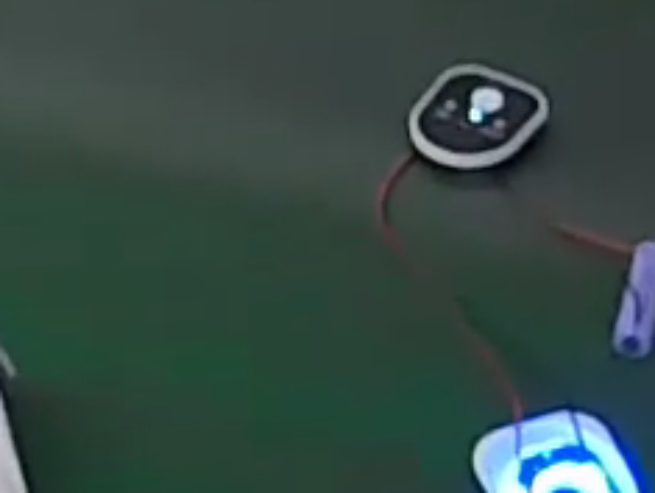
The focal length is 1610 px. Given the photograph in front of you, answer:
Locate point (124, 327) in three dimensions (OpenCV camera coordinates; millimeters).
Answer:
(-86, 34, 675)

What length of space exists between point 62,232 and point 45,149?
45mm

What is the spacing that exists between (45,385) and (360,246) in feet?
0.477

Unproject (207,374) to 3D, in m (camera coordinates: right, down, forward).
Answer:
(-0.050, 0.053, 0.668)

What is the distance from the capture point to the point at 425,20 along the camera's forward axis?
762 mm

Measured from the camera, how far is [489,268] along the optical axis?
25.23 inches

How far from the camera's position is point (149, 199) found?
2.258ft

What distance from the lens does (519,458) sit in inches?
21.96

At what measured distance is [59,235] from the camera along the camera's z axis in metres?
0.684

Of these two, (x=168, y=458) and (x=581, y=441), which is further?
(x=168, y=458)

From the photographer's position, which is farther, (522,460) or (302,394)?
(302,394)

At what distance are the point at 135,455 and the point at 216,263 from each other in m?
0.087

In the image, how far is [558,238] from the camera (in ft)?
2.109

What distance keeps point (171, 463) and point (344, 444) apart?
7.4 cm

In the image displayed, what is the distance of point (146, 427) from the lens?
26.36 inches

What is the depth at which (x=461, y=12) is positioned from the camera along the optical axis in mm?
761

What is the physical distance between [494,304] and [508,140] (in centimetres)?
8.5

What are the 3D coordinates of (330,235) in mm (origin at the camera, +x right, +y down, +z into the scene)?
(1, -5, 665)

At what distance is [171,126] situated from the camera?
71.5cm

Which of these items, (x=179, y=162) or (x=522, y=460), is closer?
(x=522, y=460)

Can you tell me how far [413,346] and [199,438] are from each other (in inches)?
3.88
